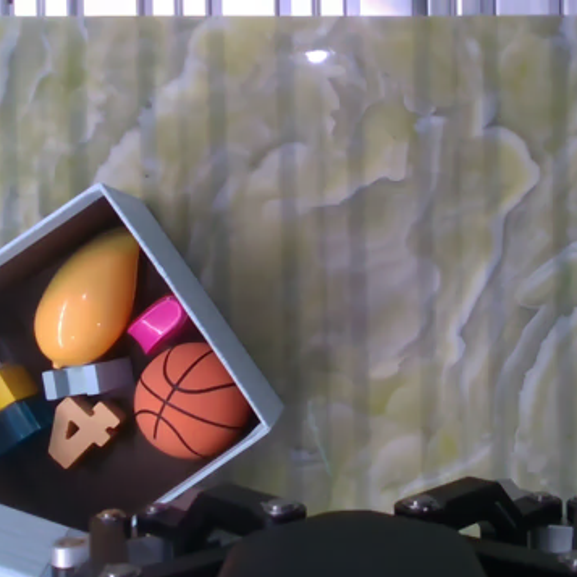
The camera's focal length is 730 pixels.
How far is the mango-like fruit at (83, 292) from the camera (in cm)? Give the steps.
Real size: about 4.7 cm
Edges: (59, 268), (123, 332)
Size in pixels = sqrt((123 - 59)^2 + (332 - 268)^2) = 91 px
Distance from the camera = focal length * real size / size in pixels = 730 * 4.7 / 91 = 37.7 cm
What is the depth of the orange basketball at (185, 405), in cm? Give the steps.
Real size: about 5.1 cm
Edges: (143, 434), (229, 377)
Size in pixels = sqrt((229 - 143)^2 + (434 - 377)^2) = 103 px
Distance from the camera = focal length * real size / size in pixels = 730 * 5.1 / 103 = 36.1 cm
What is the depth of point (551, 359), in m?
0.427
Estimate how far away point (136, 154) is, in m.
0.421
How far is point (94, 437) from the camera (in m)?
0.401
